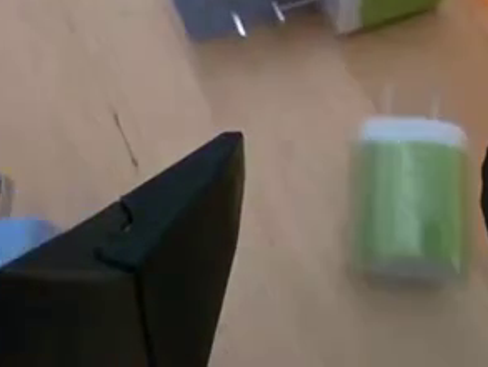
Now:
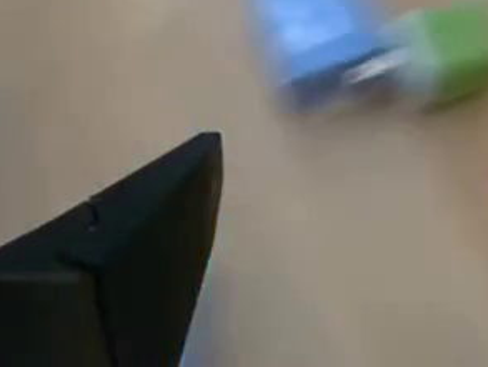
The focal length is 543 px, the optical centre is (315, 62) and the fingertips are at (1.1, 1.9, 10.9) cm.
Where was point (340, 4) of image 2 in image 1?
out of view
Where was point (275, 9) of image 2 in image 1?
out of view
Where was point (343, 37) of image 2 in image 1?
out of view
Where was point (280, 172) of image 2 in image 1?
[172, 106]
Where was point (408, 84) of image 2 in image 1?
[328, 0]
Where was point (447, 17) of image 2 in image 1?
out of view
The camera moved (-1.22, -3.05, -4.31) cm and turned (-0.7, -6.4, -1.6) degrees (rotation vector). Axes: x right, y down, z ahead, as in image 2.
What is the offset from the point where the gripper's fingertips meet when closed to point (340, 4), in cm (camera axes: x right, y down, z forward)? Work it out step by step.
In image 1: out of view, so can't triangulate
Estimated depth ≈ 22.0 cm
Right of the camera = (x - centre x) · depth / focal length = (340 - 315) · 22.0 / 543 = 1.0 cm
Down from the camera = (y - centre y) · depth / focal length = (4 - 62) · 22.0 / 543 = -2.3 cm
Offset = (right, down, depth) - fingertips = (1.0, -2.3, 22.0) - (1.1, 1.9, 10.9) = (-0.1, -4.2, 11.1) cm
Between the fingers? no
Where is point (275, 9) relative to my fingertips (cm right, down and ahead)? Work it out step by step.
In image 1: out of view, so can't triangulate
Estimated depth ≈ 22.1 cm
Right of the camera = (x - centre x) · depth / focal length = (275 - 315) · 22.1 / 543 = -1.6 cm
Down from the camera = (y - centre y) · depth / focal length = (9 - 62) · 22.1 / 543 = -2.2 cm
Offset = (right, down, depth) - fingertips = (-1.6, -2.2, 22.1) - (1.1, 1.9, 10.9) = (-2.7, -4.1, 11.2) cm
Between the fingers? no
